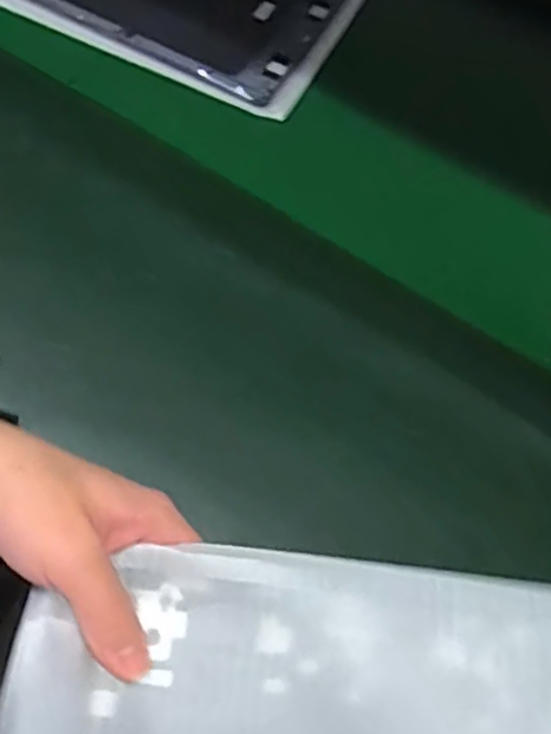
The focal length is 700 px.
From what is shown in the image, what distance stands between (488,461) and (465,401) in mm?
40

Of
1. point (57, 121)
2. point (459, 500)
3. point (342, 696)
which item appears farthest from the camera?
point (57, 121)

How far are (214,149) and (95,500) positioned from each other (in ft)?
1.139

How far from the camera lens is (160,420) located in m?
0.437

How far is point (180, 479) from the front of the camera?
0.430 m

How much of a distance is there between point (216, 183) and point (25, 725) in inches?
14.53

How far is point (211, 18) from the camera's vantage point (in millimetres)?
592

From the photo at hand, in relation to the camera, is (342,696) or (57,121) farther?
(57,121)

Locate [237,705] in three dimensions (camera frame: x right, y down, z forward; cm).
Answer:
(-1.6, 13.9, 27.7)

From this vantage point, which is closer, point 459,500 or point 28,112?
point 459,500

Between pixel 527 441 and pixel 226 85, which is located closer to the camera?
pixel 527 441

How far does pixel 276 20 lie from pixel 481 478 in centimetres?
41.0

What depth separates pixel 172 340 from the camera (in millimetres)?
453

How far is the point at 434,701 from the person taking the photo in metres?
0.293

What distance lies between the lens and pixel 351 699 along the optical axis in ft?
0.941

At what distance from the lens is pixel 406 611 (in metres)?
0.300

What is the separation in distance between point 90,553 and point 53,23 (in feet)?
1.530

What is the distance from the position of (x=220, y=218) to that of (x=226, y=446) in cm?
16.0

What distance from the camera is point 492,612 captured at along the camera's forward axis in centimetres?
31.0

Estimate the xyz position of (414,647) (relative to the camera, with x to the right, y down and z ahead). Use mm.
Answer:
(59, 120, 297)

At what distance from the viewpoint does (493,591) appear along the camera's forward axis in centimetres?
31.3

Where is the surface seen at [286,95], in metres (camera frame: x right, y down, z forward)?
(0.007, -0.206, 0.560)

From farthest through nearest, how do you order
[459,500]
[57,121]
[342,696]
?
[57,121] > [459,500] > [342,696]
